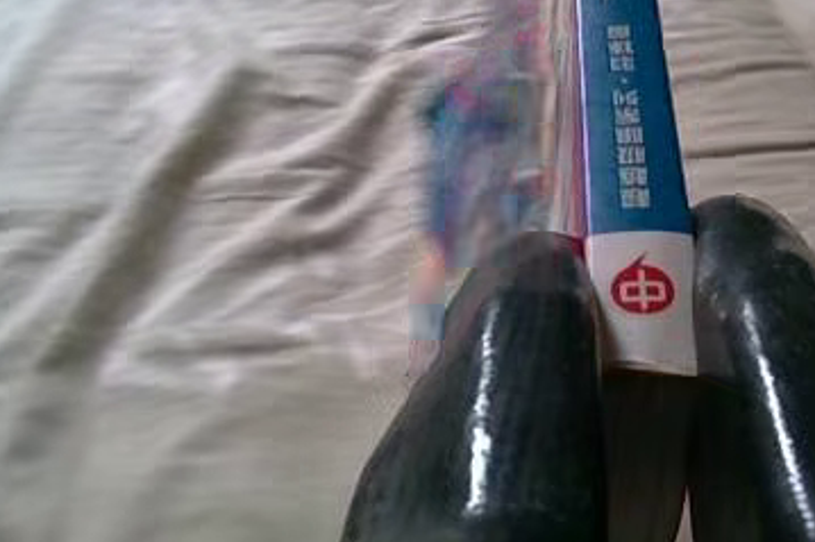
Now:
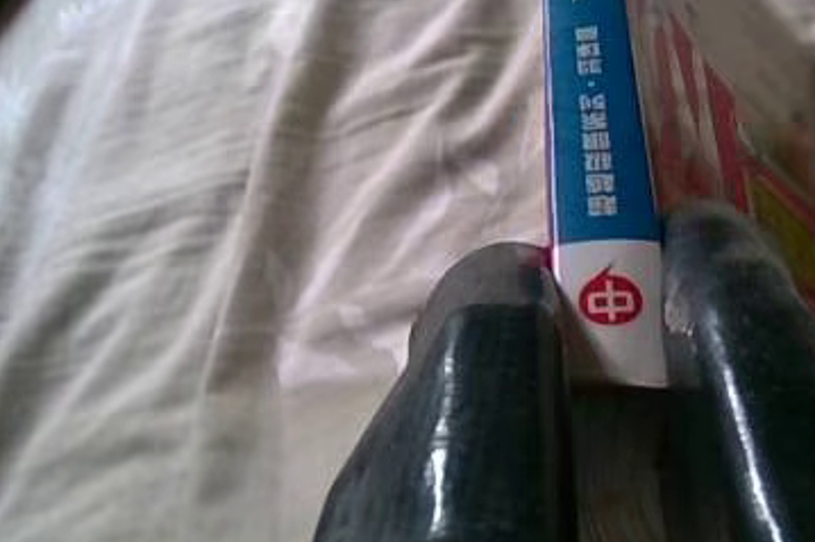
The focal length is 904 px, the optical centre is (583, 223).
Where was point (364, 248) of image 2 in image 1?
[205, 292]
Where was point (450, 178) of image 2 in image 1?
[295, 257]
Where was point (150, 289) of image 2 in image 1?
out of view
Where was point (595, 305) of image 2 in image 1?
moved
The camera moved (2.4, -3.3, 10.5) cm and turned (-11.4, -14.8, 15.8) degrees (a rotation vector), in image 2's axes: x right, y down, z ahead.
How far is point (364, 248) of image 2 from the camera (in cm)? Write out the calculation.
In image 1: (205, 292)
Lens distortion: small
Without the rotation = (205, 292) rotated by (11.4, 14.8, -15.8) degrees = (463, 177)
Parallax in x = 463 - 364 = 99 px
Pixels from centre = 463 - 583 = -120 px
Depth = (focal length * move right - pixels from centre * move ahead) / parallax = (904 * 2.4 - (-120) * 10.5) / 99 = (2169.6 - (-1260)) / 99 = 3429.6 / 99 = 34.6 cm
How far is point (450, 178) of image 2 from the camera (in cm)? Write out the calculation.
In image 1: (295, 257)
Lens distortion: small
Without the rotation = (295, 257) rotated by (11.4, 14.8, -15.8) degrees = (530, 123)
Parallax in x = 530 - 450 = 80 px
Pixels from centre = 530 - 583 = -53 px
Depth = (focal length * move right - pixels from centre * move ahead) / parallax = (904 * 2.4 - (-53) * 10.5) / 80 = (2169.6 - (-556.5)) / 80 = 2726.1 / 80 = 34.1 cm
